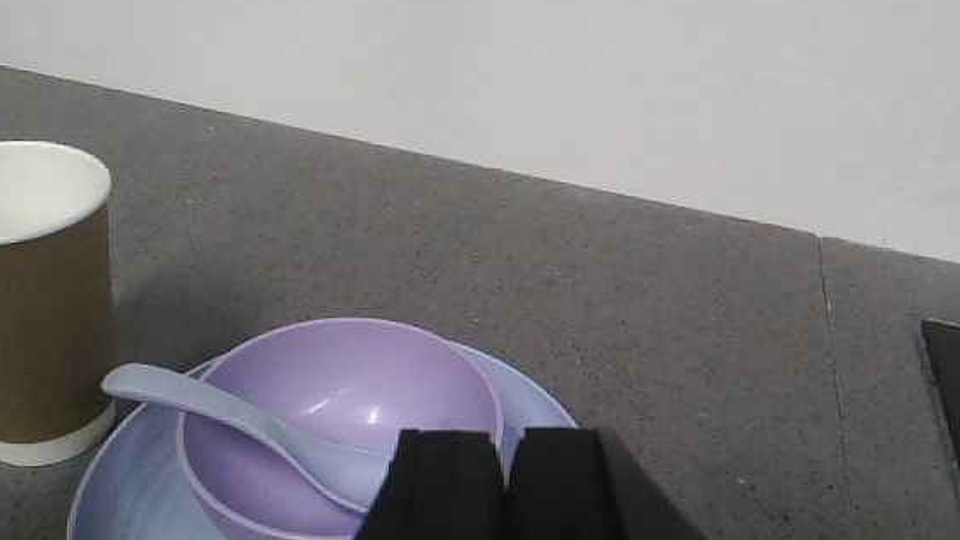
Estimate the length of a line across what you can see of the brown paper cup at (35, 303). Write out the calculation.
Physical span ≈ 14.8 cm
Edges: (35, 141), (35, 465)
Apparent span = 465 − 141 = 324 px
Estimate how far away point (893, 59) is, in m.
0.60
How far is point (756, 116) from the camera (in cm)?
64.1
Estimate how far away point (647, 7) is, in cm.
62.3
